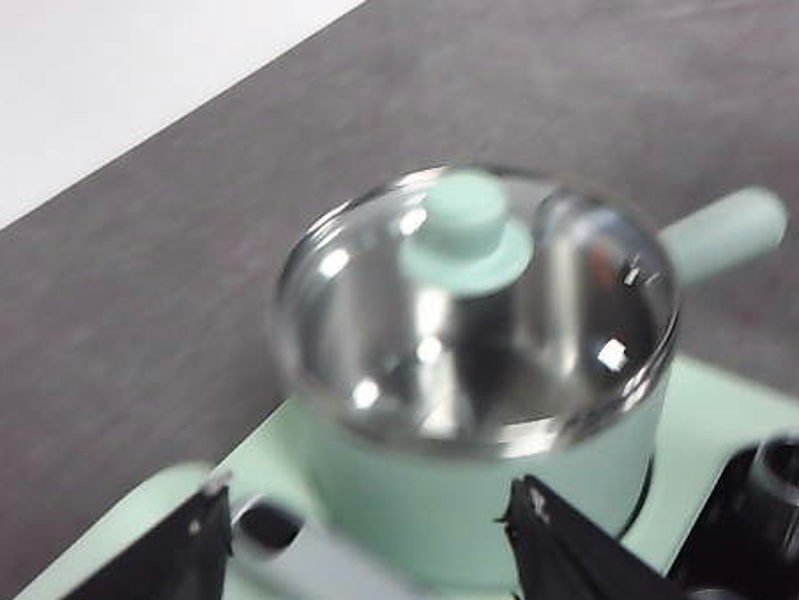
In the left-right direction, the mint-green knob is displaced from the claw by 35 mm right.
The approach depth from the fingertips to the mint-green knob is about 175 mm.
